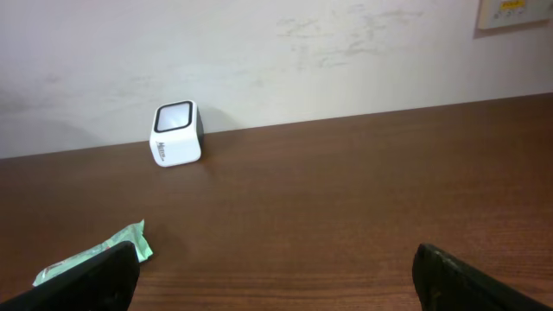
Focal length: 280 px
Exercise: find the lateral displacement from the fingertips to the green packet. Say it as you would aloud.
Left by seventeen centimetres
